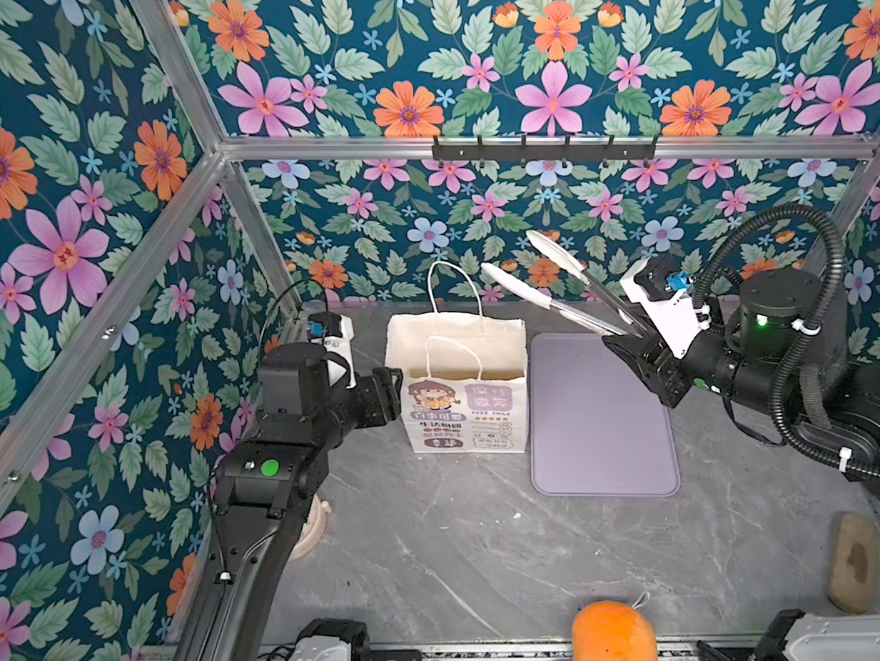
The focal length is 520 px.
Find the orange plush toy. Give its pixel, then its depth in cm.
(616, 658), 69.5 cm
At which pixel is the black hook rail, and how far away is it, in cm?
(477, 151), 93.4 cm
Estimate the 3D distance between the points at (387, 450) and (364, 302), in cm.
42.0
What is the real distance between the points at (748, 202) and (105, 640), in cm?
129.8
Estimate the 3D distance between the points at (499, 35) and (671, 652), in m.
0.982
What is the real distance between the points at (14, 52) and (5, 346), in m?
0.334
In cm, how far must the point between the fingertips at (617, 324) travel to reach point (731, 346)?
14.3
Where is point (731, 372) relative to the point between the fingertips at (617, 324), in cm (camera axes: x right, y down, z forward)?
7.5, 4.8, -12.5
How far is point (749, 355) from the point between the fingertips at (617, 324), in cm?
17.8
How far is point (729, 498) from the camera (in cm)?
93.6
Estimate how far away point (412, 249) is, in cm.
115.1
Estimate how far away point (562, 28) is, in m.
0.807
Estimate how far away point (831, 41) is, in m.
0.822
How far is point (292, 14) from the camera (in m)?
0.791
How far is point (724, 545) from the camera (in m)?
0.883
